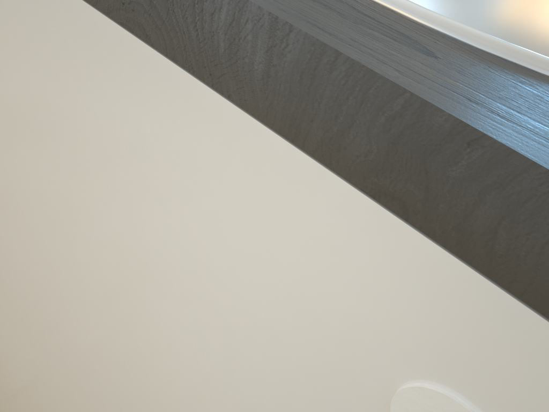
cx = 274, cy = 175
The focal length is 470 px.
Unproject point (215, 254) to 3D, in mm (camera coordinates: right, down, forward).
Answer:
(-29, 39, 234)

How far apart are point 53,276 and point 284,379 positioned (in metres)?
0.24

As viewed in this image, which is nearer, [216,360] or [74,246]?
[216,360]

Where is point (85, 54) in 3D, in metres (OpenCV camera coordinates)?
(-0.10, -0.06, 0.24)

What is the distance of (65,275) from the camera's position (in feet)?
1.21

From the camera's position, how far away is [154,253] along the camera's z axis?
0.27m

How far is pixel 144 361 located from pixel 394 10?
0.28 meters

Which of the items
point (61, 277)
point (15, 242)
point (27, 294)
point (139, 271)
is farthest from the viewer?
point (27, 294)

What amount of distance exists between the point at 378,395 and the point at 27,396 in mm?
565

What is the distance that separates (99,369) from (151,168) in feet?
0.79

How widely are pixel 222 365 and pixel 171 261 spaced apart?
0.22 ft

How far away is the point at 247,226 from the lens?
0.21 m

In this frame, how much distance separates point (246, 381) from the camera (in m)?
0.26

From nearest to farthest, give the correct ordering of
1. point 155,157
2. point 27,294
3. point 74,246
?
point 155,157 → point 74,246 → point 27,294

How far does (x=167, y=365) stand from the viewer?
313 millimetres

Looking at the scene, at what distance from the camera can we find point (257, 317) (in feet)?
0.76

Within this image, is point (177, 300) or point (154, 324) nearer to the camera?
point (177, 300)

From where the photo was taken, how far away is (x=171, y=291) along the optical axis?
0.27 m

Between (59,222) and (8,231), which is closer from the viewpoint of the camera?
(59,222)

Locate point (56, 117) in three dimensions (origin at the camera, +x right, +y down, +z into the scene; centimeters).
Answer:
(-13, -4, 29)

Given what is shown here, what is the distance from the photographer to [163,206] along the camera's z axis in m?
0.25

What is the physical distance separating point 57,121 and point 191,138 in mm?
120

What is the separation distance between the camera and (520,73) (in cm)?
18
